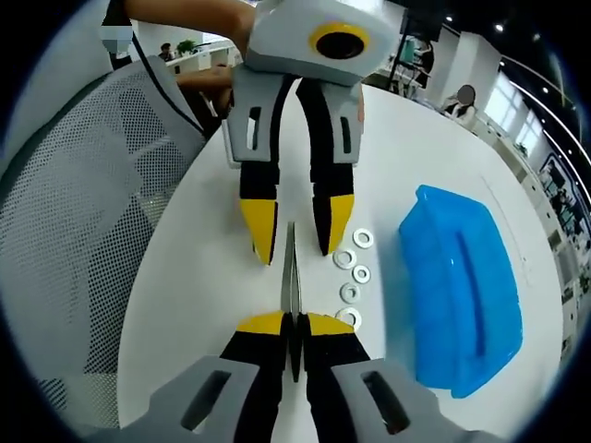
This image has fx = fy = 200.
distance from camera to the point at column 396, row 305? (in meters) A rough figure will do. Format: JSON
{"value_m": 0.13}

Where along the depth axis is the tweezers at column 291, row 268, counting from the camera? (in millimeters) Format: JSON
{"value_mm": 143}

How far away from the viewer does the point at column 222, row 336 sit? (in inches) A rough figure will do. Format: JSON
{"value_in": 4}

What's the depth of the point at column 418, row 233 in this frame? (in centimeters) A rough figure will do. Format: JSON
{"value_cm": 14}

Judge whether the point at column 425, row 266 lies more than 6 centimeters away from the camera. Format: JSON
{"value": true}

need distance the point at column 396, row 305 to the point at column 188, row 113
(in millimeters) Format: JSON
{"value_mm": 314}

